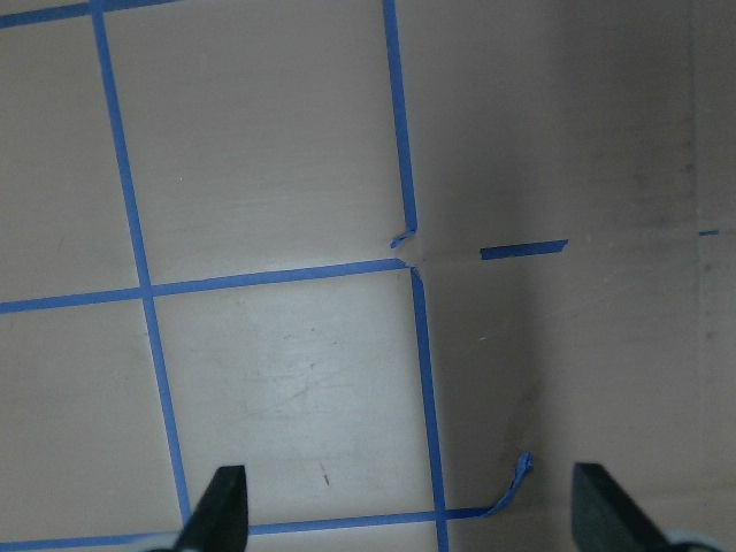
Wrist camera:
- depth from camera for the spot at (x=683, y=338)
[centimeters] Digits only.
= 46.6
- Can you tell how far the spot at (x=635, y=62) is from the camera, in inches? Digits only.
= 17.1
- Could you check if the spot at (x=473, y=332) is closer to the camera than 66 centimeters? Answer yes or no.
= yes
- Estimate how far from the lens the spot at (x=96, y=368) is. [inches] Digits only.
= 19.6
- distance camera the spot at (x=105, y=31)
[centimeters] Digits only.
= 44.9
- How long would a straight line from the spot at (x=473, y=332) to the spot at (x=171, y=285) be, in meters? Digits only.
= 0.275
